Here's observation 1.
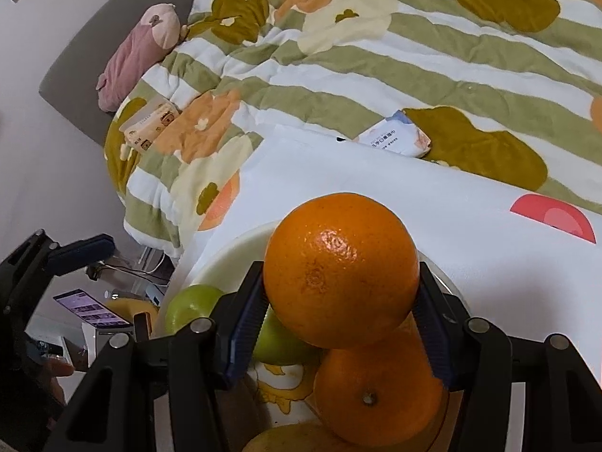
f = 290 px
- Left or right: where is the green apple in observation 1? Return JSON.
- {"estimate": "left"}
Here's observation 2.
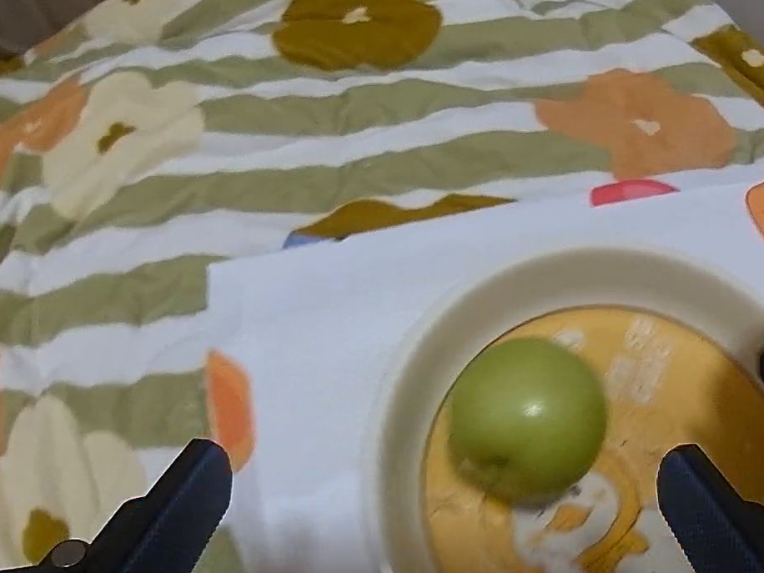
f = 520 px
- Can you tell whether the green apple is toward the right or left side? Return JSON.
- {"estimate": "right"}
